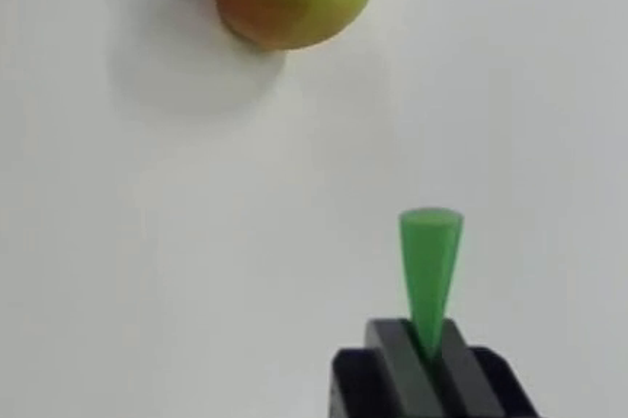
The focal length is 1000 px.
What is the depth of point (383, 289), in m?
0.448
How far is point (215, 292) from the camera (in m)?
0.394
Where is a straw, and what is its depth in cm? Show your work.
Pixel: (429, 257)
Edge pixels: (431, 208), (431, 356)
Apparent span = 356 - 208 = 148 px
True span ~ 2.3 cm
Depth = focal length * true span / apparent span = 1000 * 2.3 / 148 = 15.5 cm
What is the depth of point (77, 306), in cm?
35.7
